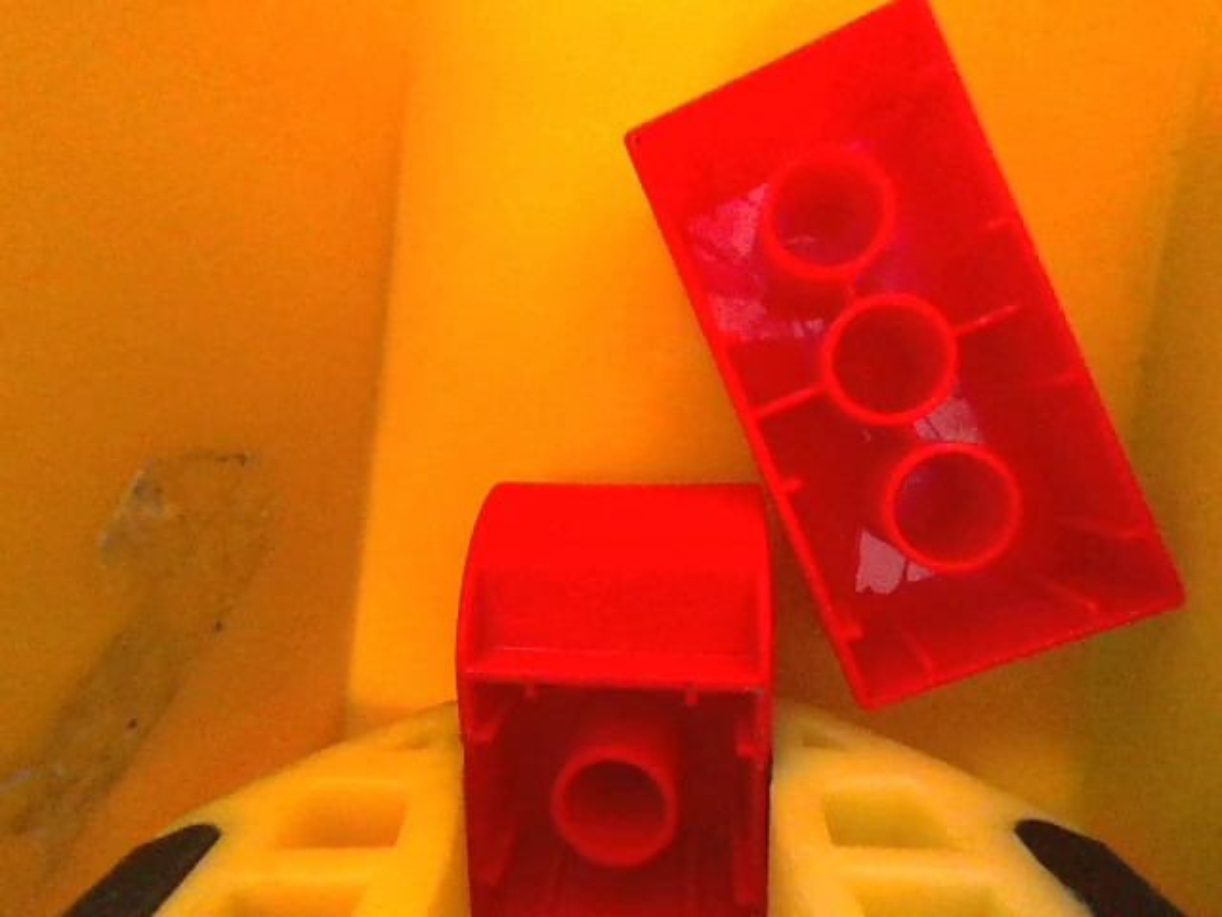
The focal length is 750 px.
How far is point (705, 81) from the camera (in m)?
0.098
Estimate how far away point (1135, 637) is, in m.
0.088
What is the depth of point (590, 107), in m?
0.100
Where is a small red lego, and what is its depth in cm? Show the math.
Pixel: (969, 524)
Endpoints: (768, 66), (1024, 654)
Span in the image = √((1024 − 768)² + (654 − 66)²) = 641 px
Actual span ≈ 6.0 cm
Distance from the camera = focal length × actual span ÷ span in the image = 750 × 6.0 ÷ 641 = 7.0 cm
